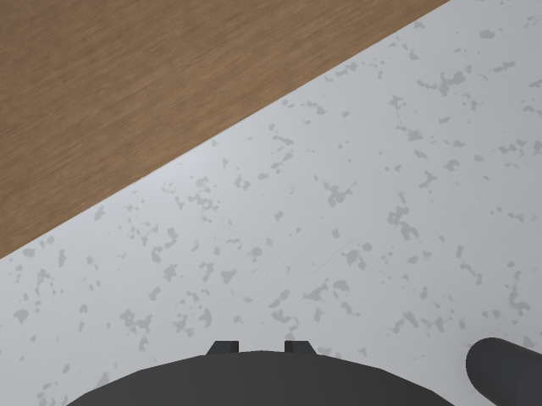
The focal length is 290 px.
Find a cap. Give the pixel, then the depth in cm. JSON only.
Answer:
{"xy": [506, 372], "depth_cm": 10.0}

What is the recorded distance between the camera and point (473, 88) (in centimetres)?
14.8

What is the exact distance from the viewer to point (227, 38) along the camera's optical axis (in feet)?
4.017

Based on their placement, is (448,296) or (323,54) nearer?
(448,296)

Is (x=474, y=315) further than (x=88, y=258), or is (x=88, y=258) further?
(x=88, y=258)

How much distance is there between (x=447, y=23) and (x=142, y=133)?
1210mm

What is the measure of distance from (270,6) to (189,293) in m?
1.408

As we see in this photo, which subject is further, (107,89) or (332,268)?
(107,89)

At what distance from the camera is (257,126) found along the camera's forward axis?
0.158 m

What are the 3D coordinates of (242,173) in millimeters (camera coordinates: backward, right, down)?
(-153, -15, -16)

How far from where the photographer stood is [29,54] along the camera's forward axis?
133.6cm

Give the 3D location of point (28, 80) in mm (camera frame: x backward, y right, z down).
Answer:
(-1305, -1104, -557)

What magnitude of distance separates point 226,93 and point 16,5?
3.997ft

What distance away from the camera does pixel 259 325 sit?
0.136 metres

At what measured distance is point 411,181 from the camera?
142 mm

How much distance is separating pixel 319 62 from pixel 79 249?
1193mm

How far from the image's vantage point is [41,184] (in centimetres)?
118.3

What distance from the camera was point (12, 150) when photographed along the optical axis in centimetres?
123.6
